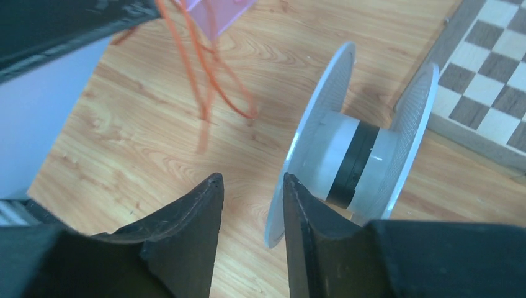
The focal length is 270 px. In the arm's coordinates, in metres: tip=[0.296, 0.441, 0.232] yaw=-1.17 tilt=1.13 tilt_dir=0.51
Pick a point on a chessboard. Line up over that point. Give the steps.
Chessboard: pixel (477, 53)
Going straight down, the gripper lands at: (297, 198)
Offset right in the image ≈ 0.219 m
Offset up in the image ≈ 0.160 m
Image right, in the arm's axes = (cos(yaw), sin(yaw)) = (cos(-1.17), sin(-1.17)) = (0.390, -0.921)
Image up, in the arm's axes = (-sin(yaw), cos(yaw)) = (0.921, 0.390)
Move = offset right × image right + offset up × image up = 0.219 × (0.390, -0.921) + 0.160 × (0.921, 0.390) = (0.233, -0.139) m
Goal = tip + move = (0.296, 0.441) + (0.233, -0.139) = (0.529, 0.302) m
Length of the move = √(0.233² + (-0.139)²) = 0.271 m
Lined up already (within 0.02 m)? 0.271 ≥ 0.02, so no
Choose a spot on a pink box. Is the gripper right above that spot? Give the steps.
Pink box: pixel (223, 12)
Going straight down, the gripper lands at: (297, 198)
Offset right in the image ≈ -0.096 m
Offset up in the image ≈ 0.279 m
Image right, in the arm's axes = (cos(yaw), sin(yaw)) = (cos(-1.17), sin(-1.17)) = (0.390, -0.921)
Image up, in the arm's axes = (-sin(yaw), cos(yaw)) = (0.921, 0.390)
Move = offset right × image right + offset up × image up = -0.096 × (0.390, -0.921) + 0.279 × (0.921, 0.390) = (0.220, 0.197) m
Goal = tip + move = (0.296, 0.441) + (0.220, 0.197) = (0.516, 0.638) m
Length of the move = √(0.220² + 0.197²) = 0.295 m
Lined up (within 0.02 m)? 0.295 ≥ 0.02, so no
